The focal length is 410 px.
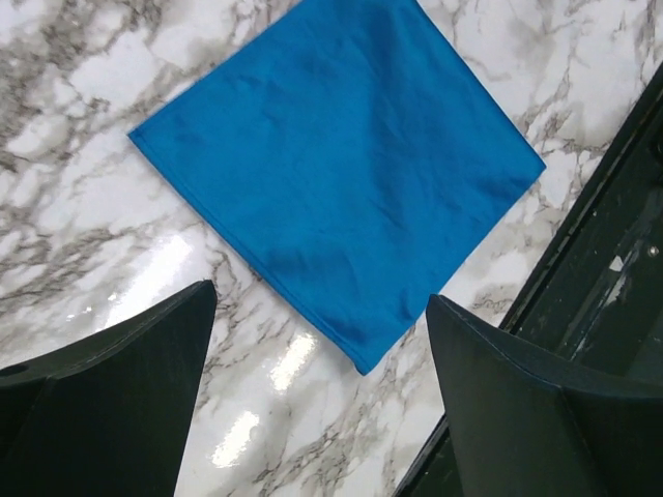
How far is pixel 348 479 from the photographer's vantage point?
0.32 m

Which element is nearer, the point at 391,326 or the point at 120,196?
the point at 120,196

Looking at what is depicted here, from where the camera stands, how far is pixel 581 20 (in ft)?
1.28

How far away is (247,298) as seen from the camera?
0.30 metres

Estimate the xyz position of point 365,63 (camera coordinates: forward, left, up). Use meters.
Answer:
(0.324, -0.025, 0.152)

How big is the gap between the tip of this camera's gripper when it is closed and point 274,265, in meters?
0.16

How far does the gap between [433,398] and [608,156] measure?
293mm

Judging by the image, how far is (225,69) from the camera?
299mm

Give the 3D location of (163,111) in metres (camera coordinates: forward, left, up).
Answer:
(0.285, 0.121, 0.101)

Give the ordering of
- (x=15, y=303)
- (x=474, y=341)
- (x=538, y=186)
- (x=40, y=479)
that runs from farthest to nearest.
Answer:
(x=538, y=186)
(x=15, y=303)
(x=474, y=341)
(x=40, y=479)

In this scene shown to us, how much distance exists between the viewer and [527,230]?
369 mm

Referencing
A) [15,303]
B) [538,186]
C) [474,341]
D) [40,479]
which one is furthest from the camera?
[538,186]

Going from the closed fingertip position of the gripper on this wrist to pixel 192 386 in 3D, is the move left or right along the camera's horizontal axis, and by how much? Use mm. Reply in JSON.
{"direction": "left", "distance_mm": 41}

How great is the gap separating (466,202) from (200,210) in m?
0.22

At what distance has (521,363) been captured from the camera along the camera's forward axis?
83mm

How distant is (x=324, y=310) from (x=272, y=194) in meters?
0.10

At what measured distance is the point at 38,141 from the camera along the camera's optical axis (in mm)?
267

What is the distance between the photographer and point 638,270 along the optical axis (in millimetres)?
398

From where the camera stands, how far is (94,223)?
275 mm

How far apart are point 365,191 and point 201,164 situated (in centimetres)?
12.5

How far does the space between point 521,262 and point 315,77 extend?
0.790 feet

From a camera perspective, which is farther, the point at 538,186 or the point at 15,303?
the point at 538,186

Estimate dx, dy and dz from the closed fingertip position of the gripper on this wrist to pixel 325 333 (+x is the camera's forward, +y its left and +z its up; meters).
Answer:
(0.150, 0.000, -0.041)

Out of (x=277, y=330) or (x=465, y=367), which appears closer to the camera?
(x=465, y=367)

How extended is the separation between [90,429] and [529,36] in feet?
1.46

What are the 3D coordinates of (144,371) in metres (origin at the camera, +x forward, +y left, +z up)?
(0.100, 0.047, -0.029)

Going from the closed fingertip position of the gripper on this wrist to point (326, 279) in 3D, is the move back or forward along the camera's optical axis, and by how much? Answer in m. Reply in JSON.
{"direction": "forward", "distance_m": 0.160}
